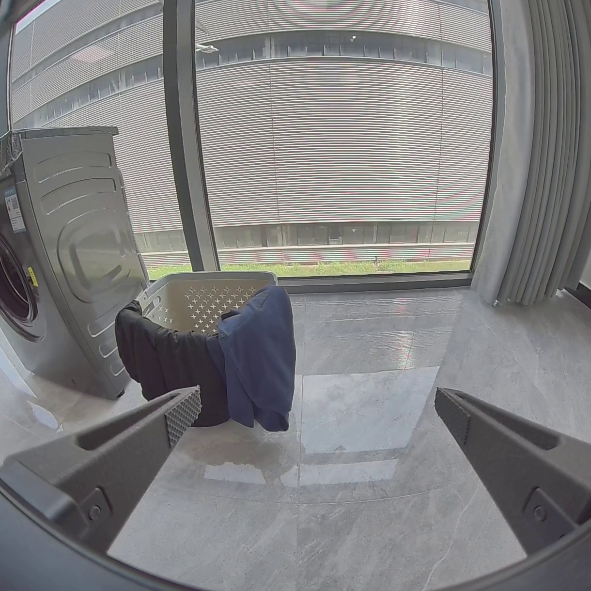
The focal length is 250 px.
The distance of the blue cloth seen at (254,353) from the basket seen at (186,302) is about 40.2 centimetres.
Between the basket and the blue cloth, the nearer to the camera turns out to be the blue cloth.
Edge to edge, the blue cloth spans 18.0 centimetres.
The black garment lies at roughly 50.8 centimetres from the camera.
